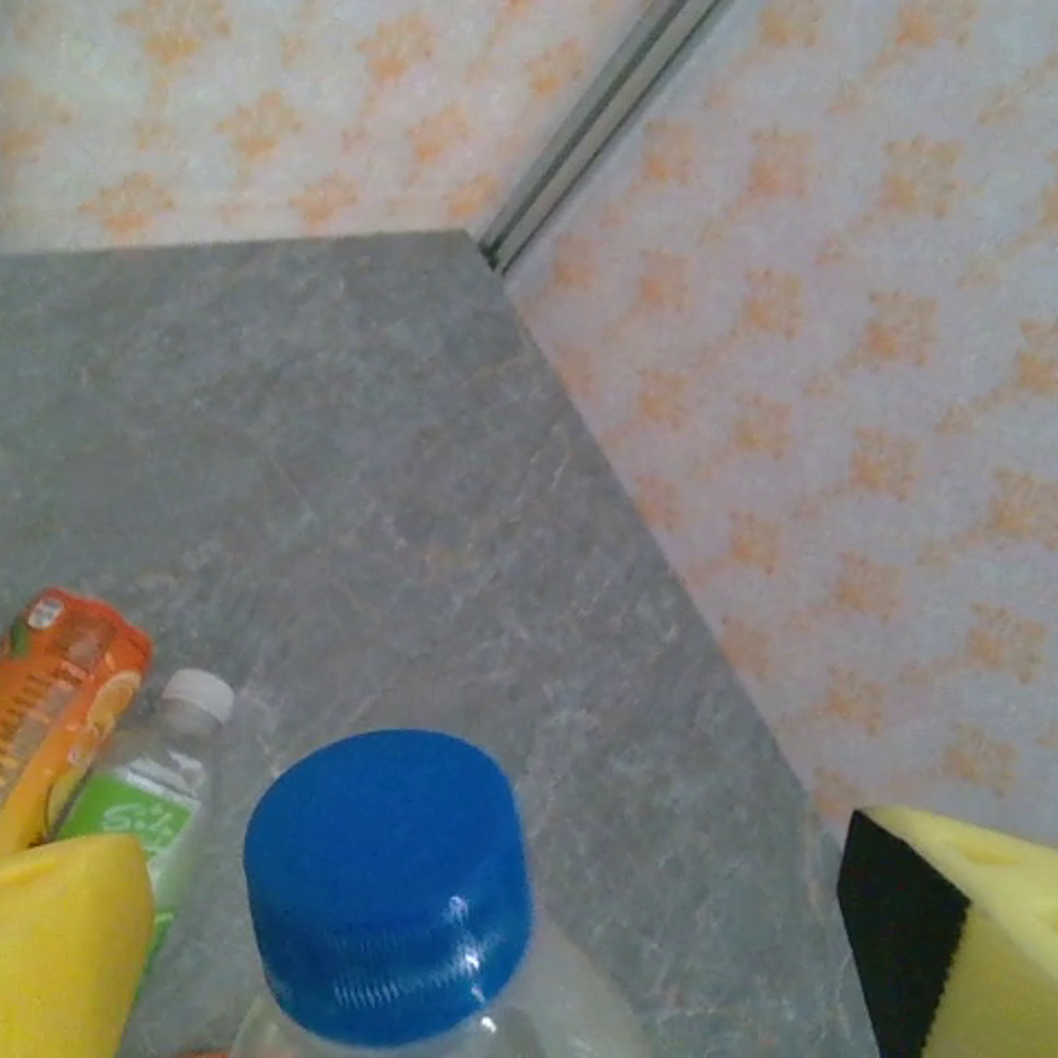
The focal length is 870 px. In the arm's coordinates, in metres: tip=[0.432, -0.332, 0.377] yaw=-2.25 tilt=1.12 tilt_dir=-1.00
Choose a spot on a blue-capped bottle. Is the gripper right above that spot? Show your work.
Blue-capped bottle: pixel (406, 942)
Going straight down, the gripper lands at: (21, 1025)
Offset right in the picture ≈ -0.013 m, after correcting for the viewing angle (in raw pixels, the point is right of the landing spot)
Offset up in the picture ≈ -0.011 m, after correcting for the viewing angle (in raw pixels, the point is above the landing spot)
Picture right, in the arm's axes = (cos(yaw), sin(yaw)) = (cos(-2.25), sin(-2.25)) = (-0.628, -0.778)
Picture up, in the arm's axes = (-sin(yaw), cos(yaw)) = (0.778, -0.628)
Move = offset right · picture right + offset up · picture up = -0.013 · (-0.628, -0.778) + (-0.011) · (0.778, -0.628) = (0.000, 0.017) m
Target = tip + move = (0.432, -0.332) + (0.000, 0.017) = (0.432, -0.315) m
Distance to move = √(0.000² + 0.017²) = 0.017 m
Lined up (within 0.02 m)? 0.017 < 0.02, so yes
